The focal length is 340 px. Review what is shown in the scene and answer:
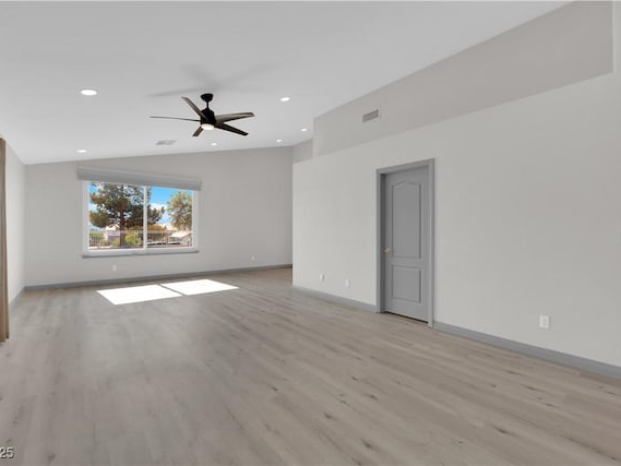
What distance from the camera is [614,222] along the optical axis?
3.07 meters

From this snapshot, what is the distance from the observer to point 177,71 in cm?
357

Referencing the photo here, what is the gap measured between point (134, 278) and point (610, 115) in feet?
28.4

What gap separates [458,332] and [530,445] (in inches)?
86.9

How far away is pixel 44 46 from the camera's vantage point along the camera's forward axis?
103 inches

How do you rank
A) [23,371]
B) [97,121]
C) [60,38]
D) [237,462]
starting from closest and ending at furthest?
[237,462]
[60,38]
[23,371]
[97,121]

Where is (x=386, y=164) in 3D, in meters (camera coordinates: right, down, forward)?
(1.12, -1.02, 5.11)

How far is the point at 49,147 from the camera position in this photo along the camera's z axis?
565cm

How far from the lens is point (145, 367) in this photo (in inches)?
124

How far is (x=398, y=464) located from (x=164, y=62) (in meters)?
3.76

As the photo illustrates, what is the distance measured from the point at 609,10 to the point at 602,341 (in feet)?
9.92

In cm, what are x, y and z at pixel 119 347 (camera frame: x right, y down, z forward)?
(-206, 124, 366)

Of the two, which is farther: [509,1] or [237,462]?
[509,1]

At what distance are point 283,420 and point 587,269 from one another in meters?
3.01

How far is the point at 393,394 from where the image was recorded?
2.68 metres

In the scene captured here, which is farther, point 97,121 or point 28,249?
point 28,249

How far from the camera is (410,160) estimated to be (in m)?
4.78

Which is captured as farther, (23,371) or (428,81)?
(428,81)

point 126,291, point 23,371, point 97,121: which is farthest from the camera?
point 126,291

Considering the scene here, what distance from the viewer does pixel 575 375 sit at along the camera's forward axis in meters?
3.06

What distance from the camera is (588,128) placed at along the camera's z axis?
3.21 metres

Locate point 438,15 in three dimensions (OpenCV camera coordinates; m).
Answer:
(1.27, -2.17, 3.47)

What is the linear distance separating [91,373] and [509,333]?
4.13 m
